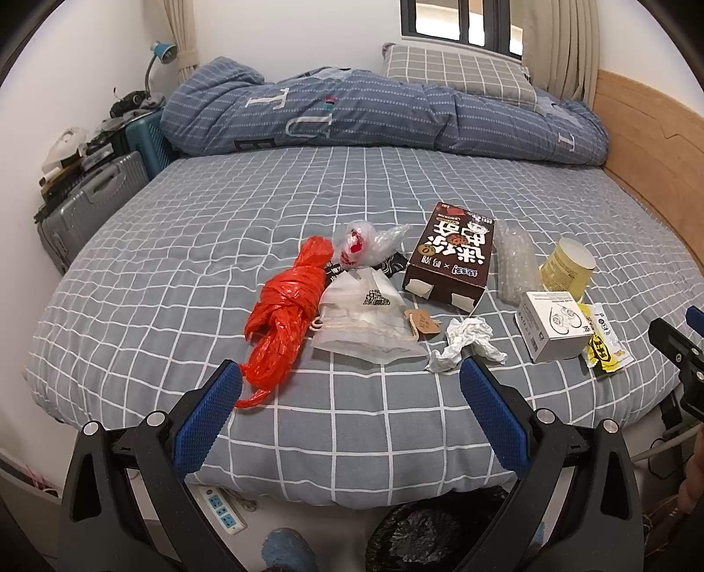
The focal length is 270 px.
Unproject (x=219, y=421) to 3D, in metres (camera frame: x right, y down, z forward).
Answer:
(-0.049, 0.050, 0.084)

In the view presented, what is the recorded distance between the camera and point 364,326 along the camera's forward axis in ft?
0.810

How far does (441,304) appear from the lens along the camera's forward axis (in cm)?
30.2

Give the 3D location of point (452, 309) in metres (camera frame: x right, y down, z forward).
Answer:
(0.119, 0.023, 0.295)

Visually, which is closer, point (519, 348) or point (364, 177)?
point (519, 348)

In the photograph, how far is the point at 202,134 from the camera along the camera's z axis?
76.1 cm

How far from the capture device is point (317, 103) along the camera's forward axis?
2.250 ft

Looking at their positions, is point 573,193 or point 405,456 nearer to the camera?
point 405,456

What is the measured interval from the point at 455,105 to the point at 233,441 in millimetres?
953

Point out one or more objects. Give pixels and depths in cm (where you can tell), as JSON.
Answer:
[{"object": "bed", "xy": [176, 247], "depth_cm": 39.8}, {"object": "clear bag", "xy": [365, 321]}, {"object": "red plastic bag", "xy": [286, 313], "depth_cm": 23.6}, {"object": "brown box", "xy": [451, 260], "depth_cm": 28.8}, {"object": "crumpled tissue", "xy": [467, 340], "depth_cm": 23.1}]

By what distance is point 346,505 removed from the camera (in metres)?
0.187

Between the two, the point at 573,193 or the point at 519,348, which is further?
the point at 573,193

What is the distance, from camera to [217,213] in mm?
483

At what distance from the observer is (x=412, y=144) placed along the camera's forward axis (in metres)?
0.752

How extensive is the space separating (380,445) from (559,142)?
1140mm

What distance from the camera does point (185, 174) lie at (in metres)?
0.707

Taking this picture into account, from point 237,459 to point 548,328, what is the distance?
1.037ft

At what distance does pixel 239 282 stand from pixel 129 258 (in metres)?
0.285
